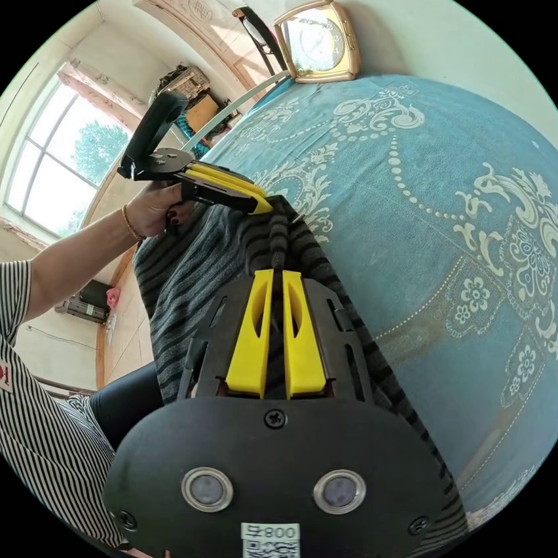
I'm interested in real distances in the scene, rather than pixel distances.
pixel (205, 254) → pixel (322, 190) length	24 cm
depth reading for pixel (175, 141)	204 cm
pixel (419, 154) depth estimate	21 cm
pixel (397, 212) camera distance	21 cm
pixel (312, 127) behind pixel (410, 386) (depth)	24 cm
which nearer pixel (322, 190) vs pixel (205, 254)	pixel (322, 190)
